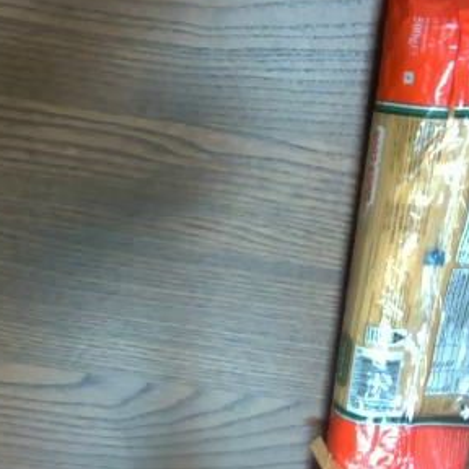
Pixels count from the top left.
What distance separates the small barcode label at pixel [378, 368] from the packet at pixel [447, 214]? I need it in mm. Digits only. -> 95
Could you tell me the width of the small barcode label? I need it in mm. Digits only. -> 27
